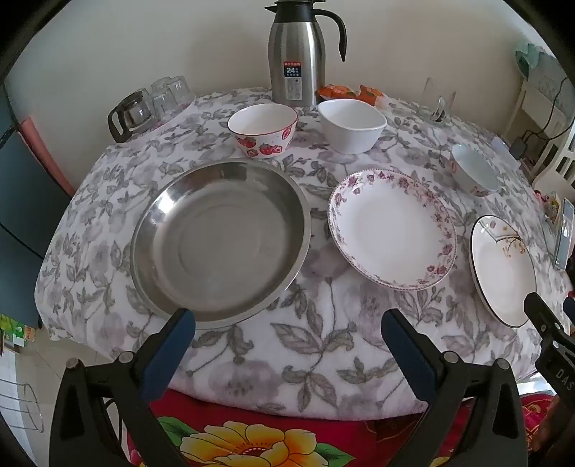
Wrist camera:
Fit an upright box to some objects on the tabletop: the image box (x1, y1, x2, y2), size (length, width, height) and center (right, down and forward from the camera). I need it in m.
1. white floral plate: [328, 169, 456, 291], [0.177, 0.168, 0.020], [0.141, -0.014, 0.262] m
2. round metal tray: [130, 160, 310, 329], [0.230, 0.222, 0.032], [-0.091, -0.001, 0.261] m

